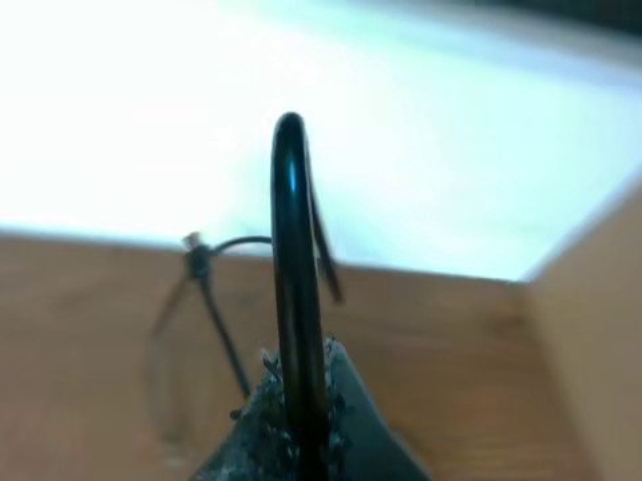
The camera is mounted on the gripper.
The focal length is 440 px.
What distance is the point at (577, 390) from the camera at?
It's roughly 64.9 cm from the lens.

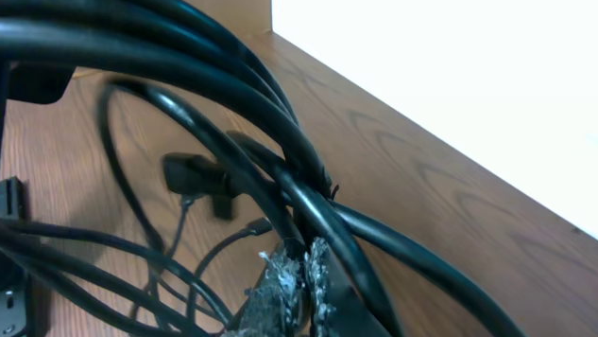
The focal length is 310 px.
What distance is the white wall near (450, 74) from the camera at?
It's roughly 59.0 cm from the lens.

